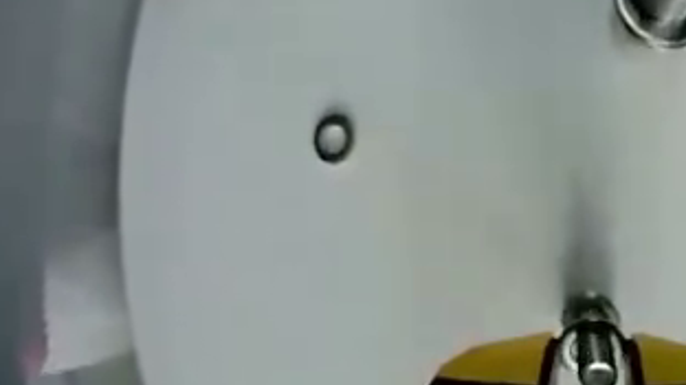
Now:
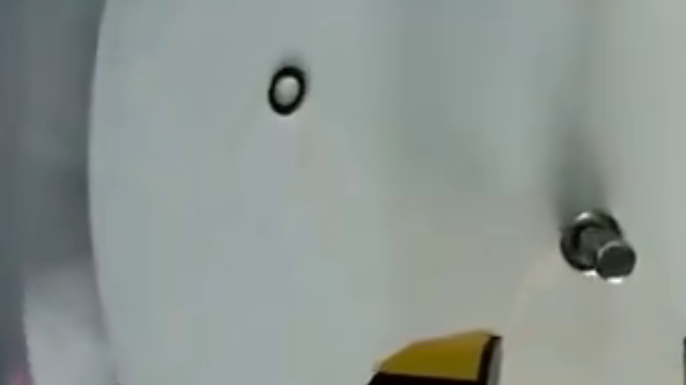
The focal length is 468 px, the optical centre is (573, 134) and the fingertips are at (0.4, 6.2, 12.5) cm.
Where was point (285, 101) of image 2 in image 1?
[331, 149]
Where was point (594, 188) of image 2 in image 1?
[613, 273]
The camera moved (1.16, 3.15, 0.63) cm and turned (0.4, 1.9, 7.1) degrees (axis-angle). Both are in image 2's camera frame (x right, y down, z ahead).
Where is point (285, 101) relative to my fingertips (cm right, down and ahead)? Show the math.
Same point in image 1: (331, 149)
Lens distortion: too large to triangulate
Estimated depth ≈ 15.5 cm
Right of the camera ≈ -11.0 cm
Down from the camera ≈ -1.3 cm
From the fingertips = (right, down, depth) - fingertips = (-11.0, -1.3, 15.5) - (0.4, 6.2, 12.5) = (-11.4, -7.5, 3.0) cm
If I closed now, would that point be between the fingertips? no
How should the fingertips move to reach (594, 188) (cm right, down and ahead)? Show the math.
Same point in image 1: (613, 273)
Lens distortion: small
With the camera's turn undone = (613, 273) rotated by (-0.4, -1.9, -7.1) degrees = (615, 271)
Disparity in y = 271 - 188 = 83 px
Pixels from centre = 271 - 134 = 137 px
Depth = (focal length * move down - pixels from centre * move ahead) / disparity = (468 * 3.15 - 137 * 0.63) / 83 = (1474.2 - 86.31) / 83 = 1387.89 / 83 = 16.7 cm
Right of the camera = (x - centre x) * depth / focal length = (594 - 573) * 16.7 / 468 = 0.7 cm
Down from the camera = (y - centre y) * depth / focal length = (188 - 134) * 16.7 / 468 = 1.9 cm
From the fingertips = (right, down, depth) - fingertips = (0.7, 1.9, 16.7) - (0.4, 6.2, 12.5) = (0.3, -4.3, 4.2) cm
If I closed now, would that point be between the fingertips? no
